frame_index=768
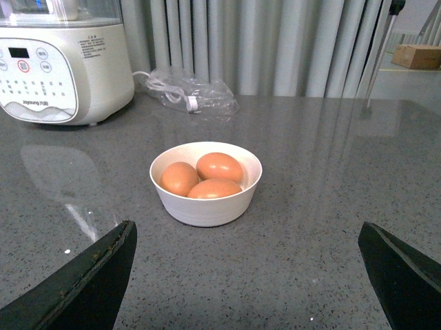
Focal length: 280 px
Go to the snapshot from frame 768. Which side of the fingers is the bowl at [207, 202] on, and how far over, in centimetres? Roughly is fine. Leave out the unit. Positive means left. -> 2
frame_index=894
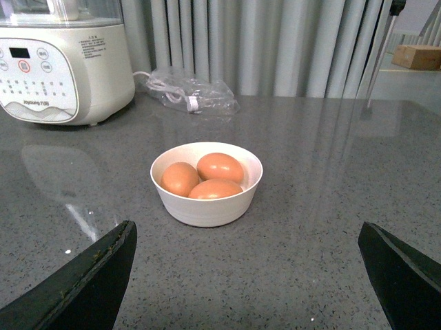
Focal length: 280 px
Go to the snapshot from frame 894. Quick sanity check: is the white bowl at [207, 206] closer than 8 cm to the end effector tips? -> No.
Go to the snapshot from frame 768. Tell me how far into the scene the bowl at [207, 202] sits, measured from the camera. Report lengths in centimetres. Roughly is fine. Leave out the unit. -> 25
